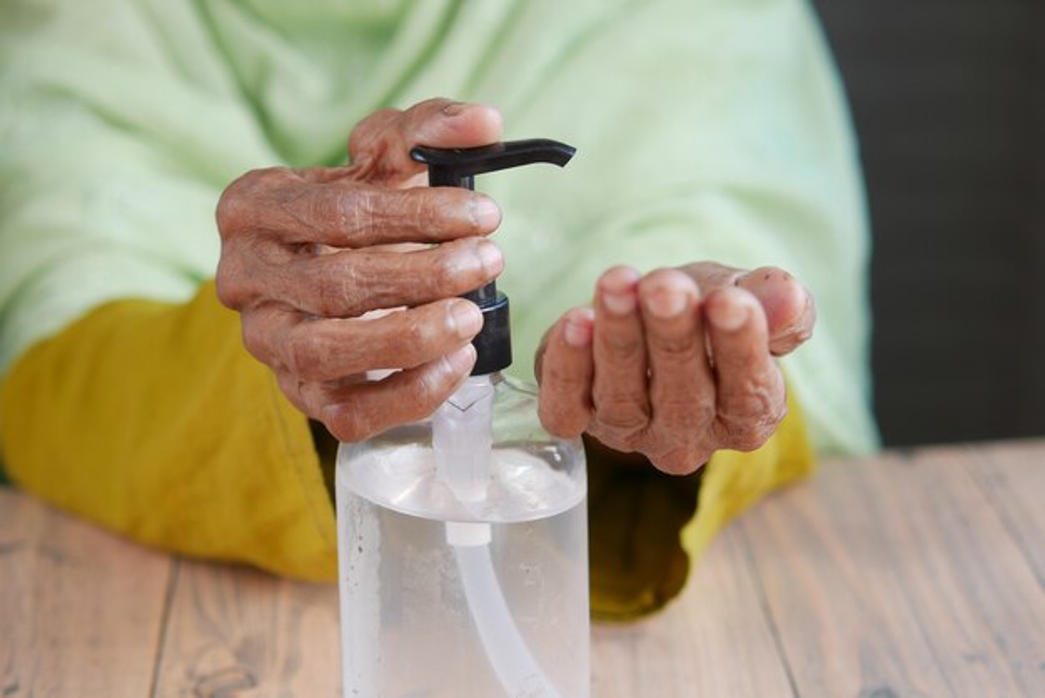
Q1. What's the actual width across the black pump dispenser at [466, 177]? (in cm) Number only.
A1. 3.9

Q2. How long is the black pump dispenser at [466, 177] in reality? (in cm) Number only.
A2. 6.3

